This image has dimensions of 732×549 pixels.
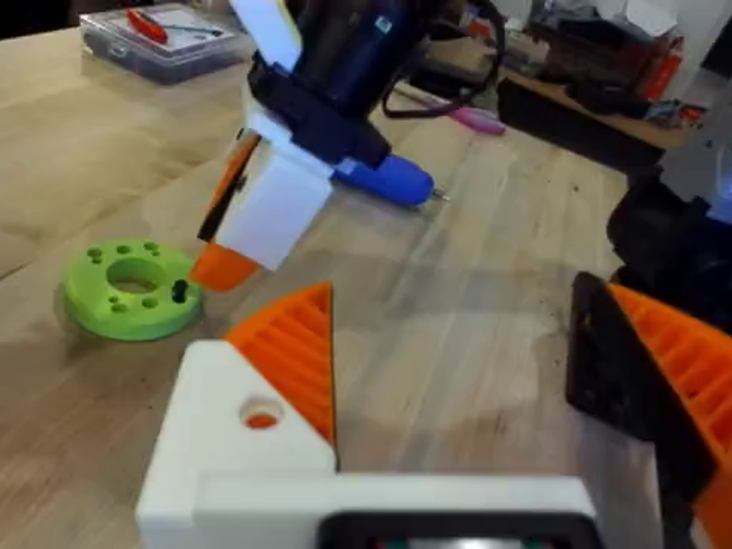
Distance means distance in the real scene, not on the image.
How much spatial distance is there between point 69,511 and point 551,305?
43.0 centimetres

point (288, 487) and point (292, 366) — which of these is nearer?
point (288, 487)

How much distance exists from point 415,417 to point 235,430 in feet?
0.936

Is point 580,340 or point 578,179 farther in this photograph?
point 578,179

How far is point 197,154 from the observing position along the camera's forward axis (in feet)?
1.835

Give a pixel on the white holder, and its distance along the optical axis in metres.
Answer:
(237, 443), 0.100 metres

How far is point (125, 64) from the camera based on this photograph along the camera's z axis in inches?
26.31

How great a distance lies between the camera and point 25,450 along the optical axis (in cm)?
27.2

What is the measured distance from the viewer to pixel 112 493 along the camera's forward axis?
270mm

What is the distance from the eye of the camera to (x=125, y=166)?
503mm

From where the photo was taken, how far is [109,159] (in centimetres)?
50.3

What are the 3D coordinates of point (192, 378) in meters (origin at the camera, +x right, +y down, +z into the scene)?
(-0.036, 0.022, 0.114)

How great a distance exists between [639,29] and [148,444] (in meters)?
1.983

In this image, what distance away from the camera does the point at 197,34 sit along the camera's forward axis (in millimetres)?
723

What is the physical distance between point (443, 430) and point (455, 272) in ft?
0.636

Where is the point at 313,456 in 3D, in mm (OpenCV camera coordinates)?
(-10, 33, 99)

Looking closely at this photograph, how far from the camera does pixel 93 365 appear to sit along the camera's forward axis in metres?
0.325

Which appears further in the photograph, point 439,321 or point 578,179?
point 578,179
